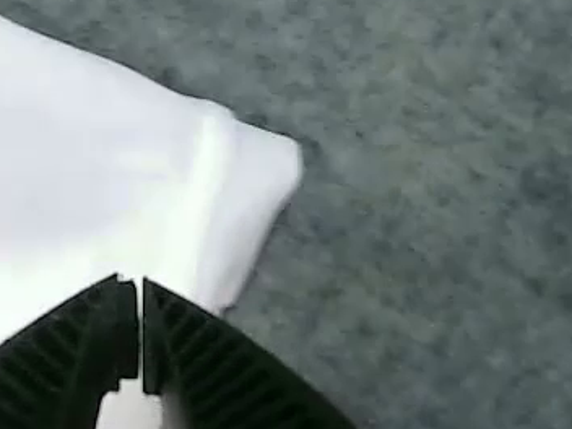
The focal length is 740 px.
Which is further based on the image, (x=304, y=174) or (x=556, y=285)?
(x=556, y=285)

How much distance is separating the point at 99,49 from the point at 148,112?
0.018m

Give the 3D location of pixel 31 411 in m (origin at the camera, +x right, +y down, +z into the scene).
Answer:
(-0.032, 0.025, 0.092)

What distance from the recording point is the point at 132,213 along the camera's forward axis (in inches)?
6.86

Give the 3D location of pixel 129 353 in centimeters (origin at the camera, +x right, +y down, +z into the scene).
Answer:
(-2.6, 2.3, 12.2)

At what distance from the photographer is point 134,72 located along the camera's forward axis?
16.7 centimetres

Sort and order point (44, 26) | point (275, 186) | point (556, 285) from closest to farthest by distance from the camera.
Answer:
1. point (44, 26)
2. point (275, 186)
3. point (556, 285)

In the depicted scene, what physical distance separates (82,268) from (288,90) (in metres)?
0.066

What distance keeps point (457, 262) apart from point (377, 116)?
0.046 m

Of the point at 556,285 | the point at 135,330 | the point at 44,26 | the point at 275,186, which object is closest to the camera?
the point at 135,330

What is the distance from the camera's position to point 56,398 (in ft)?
0.312

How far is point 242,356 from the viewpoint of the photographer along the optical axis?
0.355ft

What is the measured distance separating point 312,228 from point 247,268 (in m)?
0.019

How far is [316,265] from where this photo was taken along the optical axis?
0.191 meters

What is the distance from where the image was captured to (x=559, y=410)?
22.5 cm

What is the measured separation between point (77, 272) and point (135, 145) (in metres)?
0.034

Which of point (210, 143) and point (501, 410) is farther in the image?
point (501, 410)

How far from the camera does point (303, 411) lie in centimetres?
9.7

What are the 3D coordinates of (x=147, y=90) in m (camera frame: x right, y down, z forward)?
(-0.032, -0.029, 0.169)

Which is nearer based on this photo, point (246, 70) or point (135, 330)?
point (135, 330)

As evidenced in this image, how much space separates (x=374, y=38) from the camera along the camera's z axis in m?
0.184

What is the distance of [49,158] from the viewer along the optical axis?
16.6 cm
